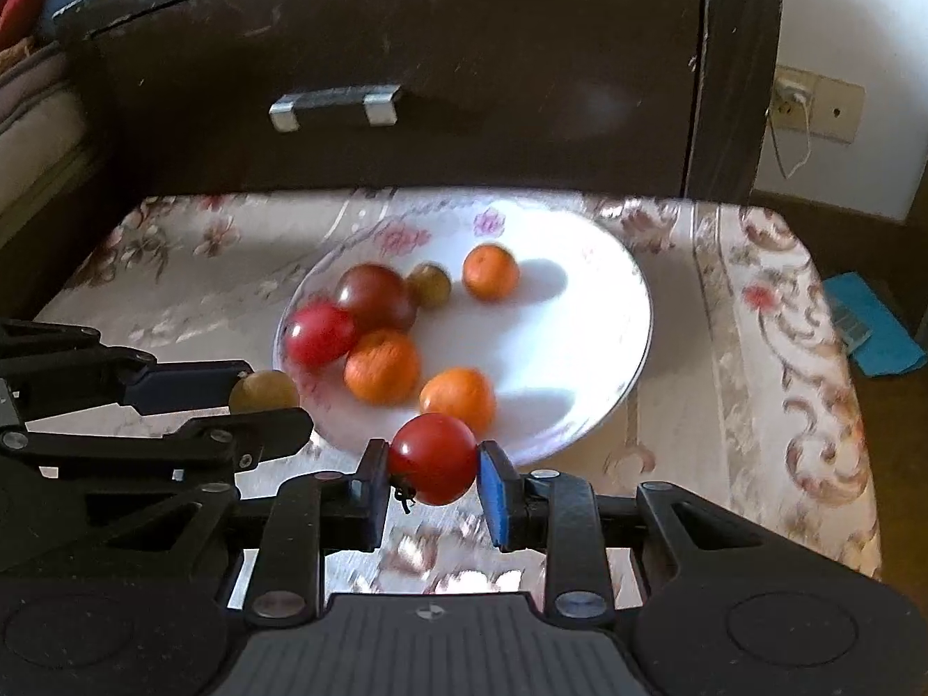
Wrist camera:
Suppose the small greenish-brown fruit at 262,391 is dragged straight away from the red tomato at 432,451. Which way does it move in the camera's view, right or left?
left

Which side of the small greenish-brown fruit at 262,391, left or right as the camera sees it, would you poke so that it slides closer to the red tomato at 432,451?
left

